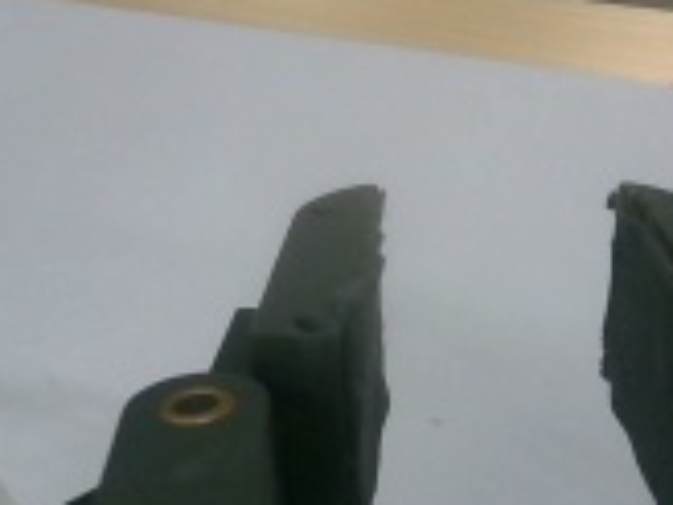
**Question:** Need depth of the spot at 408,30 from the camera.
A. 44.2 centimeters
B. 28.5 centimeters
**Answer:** A

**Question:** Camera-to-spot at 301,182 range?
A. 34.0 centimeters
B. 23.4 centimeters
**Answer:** A

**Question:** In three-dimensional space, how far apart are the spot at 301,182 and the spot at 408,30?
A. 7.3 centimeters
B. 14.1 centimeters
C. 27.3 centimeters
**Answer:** B

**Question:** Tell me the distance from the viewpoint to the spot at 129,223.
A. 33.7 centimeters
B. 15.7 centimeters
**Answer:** A

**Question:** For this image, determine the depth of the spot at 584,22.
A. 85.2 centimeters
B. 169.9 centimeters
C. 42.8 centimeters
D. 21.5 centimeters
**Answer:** C

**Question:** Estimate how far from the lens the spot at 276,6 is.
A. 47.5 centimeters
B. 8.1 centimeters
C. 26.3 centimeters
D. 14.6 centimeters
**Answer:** A

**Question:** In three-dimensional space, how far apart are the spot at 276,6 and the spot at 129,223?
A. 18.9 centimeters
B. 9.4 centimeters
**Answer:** A

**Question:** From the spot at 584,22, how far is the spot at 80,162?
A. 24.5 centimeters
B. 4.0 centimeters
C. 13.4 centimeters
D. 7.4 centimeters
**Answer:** A

